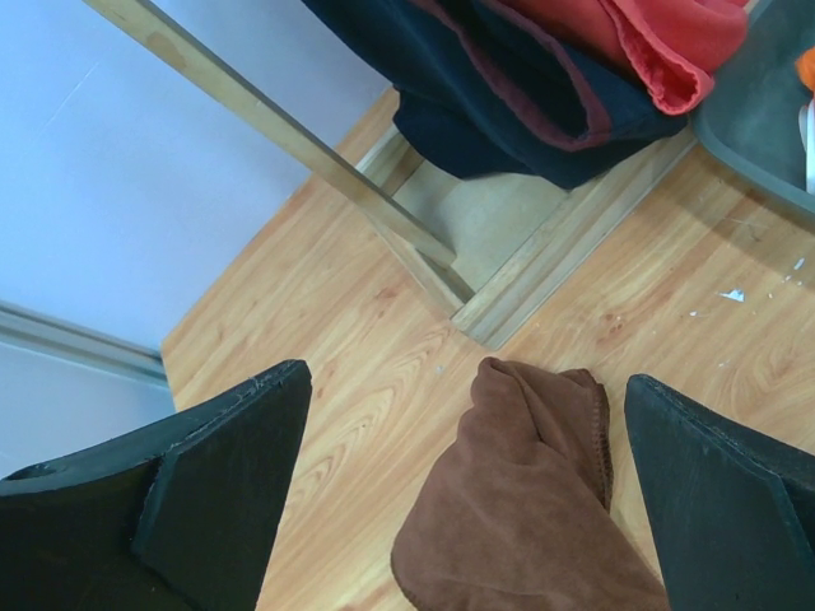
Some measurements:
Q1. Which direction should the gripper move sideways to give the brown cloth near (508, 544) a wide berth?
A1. Left.

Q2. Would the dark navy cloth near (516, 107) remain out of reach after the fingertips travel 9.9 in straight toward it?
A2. No.

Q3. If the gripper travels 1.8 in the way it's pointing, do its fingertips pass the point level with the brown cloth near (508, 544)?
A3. Yes.

